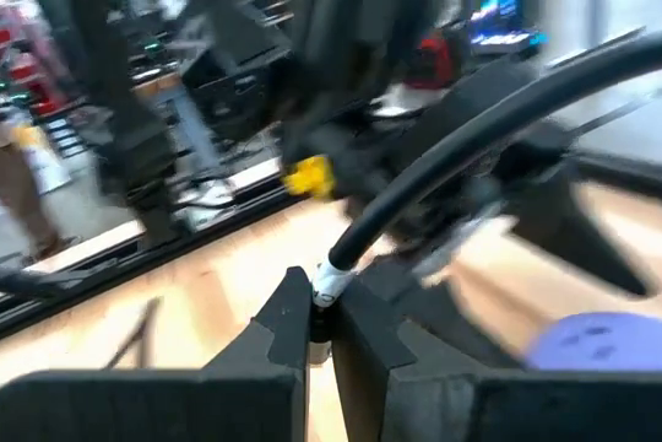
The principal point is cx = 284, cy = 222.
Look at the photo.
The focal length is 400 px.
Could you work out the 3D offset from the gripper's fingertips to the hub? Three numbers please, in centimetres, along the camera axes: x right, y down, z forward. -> (14.5, 4.1, 8.3)
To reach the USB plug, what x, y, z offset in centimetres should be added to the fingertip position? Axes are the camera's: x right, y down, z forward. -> (-0.1, -0.4, -2.3)
